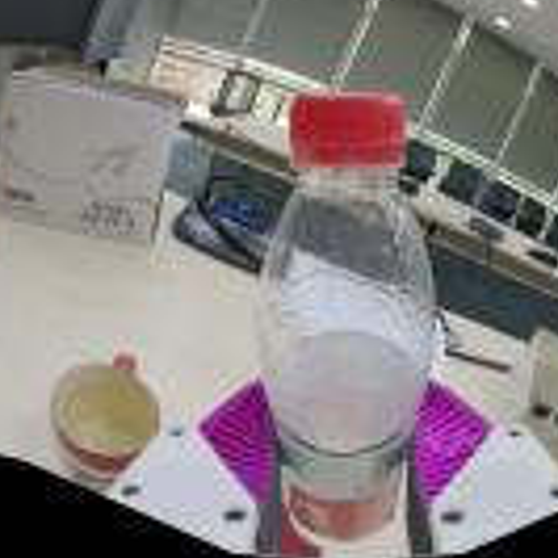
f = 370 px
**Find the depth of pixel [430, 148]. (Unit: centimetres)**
Maybe 418.2 cm.

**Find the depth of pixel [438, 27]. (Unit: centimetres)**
Maybe 375.9 cm.

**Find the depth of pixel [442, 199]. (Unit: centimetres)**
Maybe 210.0 cm.

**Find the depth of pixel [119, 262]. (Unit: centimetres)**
Maybe 50.4 cm.

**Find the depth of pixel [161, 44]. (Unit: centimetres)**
Maybe 420.2 cm.

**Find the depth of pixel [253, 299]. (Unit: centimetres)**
Maybe 54.5 cm.

